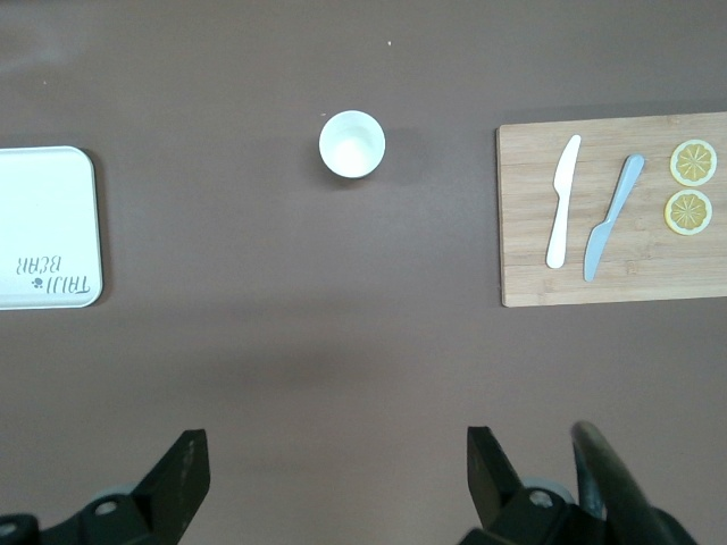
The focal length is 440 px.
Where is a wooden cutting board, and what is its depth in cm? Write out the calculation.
Position in the image: (636, 250)
Edge pixels: (610, 119), (619, 299)
Size in the image = √((619 − 610)² + (299 − 119)²) = 180 px
Actual size ≈ 23.6 cm
Depth = focal length × actual size / size in the image = 440 × 23.6 / 180 = 57.7 cm
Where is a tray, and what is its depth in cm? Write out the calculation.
Position in the image: (46, 227)
Edge pixels: (51, 147), (51, 308)
Size in the image = 308 − 147 = 161 px
Actual size ≈ 22.3 cm
Depth = focal length × actual size / size in the image = 440 × 22.3 / 161 = 60.9 cm
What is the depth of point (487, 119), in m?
0.580
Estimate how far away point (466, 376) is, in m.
0.604
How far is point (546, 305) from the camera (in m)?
0.594
